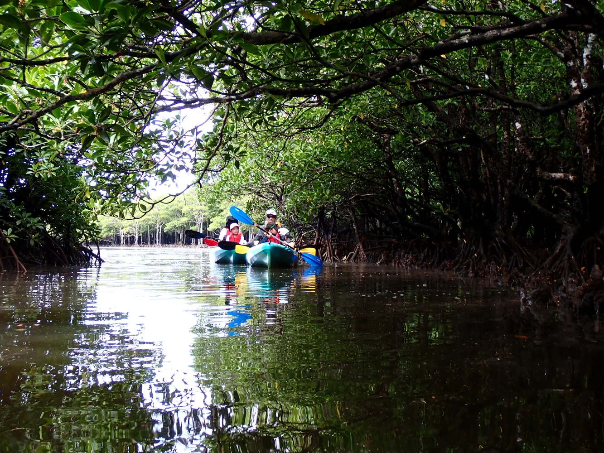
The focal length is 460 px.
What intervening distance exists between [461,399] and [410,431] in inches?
17.1

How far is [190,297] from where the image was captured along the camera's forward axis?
5.34m

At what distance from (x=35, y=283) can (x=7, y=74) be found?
4911mm

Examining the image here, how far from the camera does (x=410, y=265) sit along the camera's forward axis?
39.4 ft

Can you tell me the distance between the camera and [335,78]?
3.48 metres

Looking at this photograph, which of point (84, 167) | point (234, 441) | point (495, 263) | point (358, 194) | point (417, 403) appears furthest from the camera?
point (358, 194)

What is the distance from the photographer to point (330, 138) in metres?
9.47

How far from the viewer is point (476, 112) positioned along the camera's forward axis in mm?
8117

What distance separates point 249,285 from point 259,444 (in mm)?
5572

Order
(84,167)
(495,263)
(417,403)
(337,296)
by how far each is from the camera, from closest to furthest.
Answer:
(417,403) < (337,296) < (495,263) < (84,167)

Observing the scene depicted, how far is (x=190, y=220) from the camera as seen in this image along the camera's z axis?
159 ft

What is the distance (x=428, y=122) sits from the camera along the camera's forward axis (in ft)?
25.2

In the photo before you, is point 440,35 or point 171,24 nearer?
point 171,24

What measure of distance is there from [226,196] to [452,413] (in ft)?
52.3

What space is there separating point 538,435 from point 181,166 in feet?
12.3

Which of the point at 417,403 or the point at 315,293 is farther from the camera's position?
the point at 315,293

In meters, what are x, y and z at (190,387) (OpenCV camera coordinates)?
(-0.52, 0.76, 2.18)

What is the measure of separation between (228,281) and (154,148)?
155 inches

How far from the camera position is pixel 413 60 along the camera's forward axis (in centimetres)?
329

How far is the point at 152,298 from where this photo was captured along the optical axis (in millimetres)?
5273

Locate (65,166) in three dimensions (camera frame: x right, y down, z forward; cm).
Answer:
(-500, -127, 980)

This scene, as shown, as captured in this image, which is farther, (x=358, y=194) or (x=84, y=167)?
(x=358, y=194)

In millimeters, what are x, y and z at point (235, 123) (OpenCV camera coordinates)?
(-711, -1107, 4977)
